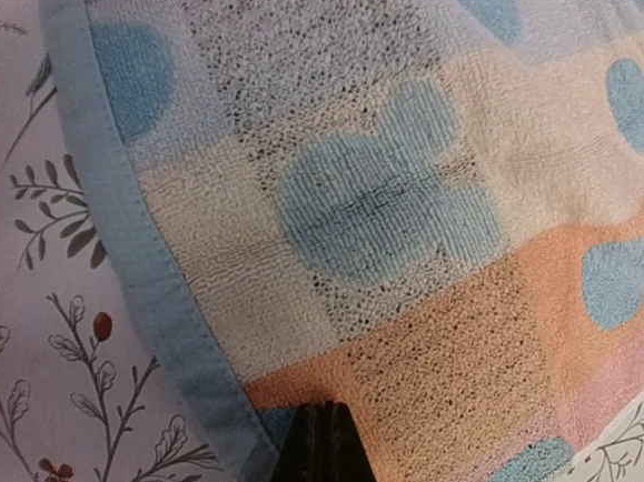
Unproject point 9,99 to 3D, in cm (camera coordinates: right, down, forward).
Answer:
(-9.6, -4.2, 8.3)

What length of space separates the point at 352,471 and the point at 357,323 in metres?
0.042

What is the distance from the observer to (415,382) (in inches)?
4.01

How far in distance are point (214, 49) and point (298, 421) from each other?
3.94 inches

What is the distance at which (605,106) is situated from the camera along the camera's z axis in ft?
0.389

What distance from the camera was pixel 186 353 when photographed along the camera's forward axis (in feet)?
0.303

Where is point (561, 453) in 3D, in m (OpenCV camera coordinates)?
(0.093, 0.084, 0.112)

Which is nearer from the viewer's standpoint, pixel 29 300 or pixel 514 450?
pixel 29 300

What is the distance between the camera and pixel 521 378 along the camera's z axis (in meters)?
0.108

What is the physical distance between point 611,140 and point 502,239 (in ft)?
0.242

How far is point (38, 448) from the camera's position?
0.084m

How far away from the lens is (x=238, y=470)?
0.094m

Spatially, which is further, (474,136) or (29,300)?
(474,136)

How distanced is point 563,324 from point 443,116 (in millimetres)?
82

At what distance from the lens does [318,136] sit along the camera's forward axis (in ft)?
0.322

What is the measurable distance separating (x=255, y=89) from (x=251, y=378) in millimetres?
77

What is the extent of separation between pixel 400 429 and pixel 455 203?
6.8 cm

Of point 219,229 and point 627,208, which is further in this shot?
point 627,208

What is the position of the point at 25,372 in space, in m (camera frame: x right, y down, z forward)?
(-0.088, 0.040, 0.084)

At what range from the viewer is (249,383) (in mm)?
95

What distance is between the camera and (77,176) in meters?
0.088
